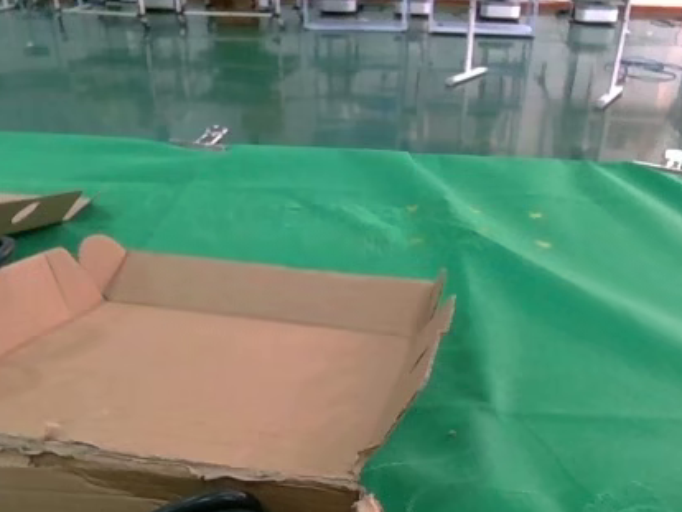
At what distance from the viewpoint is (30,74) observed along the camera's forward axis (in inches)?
162.99

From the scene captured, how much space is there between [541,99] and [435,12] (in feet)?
6.265

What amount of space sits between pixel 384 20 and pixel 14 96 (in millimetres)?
2702

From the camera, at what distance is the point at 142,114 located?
136.40 inches

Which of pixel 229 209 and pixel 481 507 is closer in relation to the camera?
pixel 481 507

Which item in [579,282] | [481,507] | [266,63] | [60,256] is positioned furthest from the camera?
[266,63]

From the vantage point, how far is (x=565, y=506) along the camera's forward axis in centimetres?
29.0

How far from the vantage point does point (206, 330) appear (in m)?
0.416

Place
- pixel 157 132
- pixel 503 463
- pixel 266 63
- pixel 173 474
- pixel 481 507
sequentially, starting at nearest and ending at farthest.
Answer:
pixel 173 474 < pixel 481 507 < pixel 503 463 < pixel 157 132 < pixel 266 63

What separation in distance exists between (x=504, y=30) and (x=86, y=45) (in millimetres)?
2953

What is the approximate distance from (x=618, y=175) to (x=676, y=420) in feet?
1.214

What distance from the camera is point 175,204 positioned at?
2.012 feet

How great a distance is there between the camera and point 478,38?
4.694 m

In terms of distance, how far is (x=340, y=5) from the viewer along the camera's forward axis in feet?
17.122

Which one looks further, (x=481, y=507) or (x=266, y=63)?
(x=266, y=63)

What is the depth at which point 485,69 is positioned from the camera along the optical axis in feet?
13.034

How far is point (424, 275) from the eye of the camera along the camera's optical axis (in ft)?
1.596

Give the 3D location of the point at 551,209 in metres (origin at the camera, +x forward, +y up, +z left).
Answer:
(0.587, 0.042, -0.192)

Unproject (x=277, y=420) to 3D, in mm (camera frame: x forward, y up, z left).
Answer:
(303, -78, 30)

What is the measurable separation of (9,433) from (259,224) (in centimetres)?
31.1

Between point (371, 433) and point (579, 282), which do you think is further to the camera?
point (579, 282)

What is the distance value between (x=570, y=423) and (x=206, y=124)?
3184 millimetres

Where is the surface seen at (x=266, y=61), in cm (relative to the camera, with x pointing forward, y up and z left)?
(429.8, 124.4, 47.9)
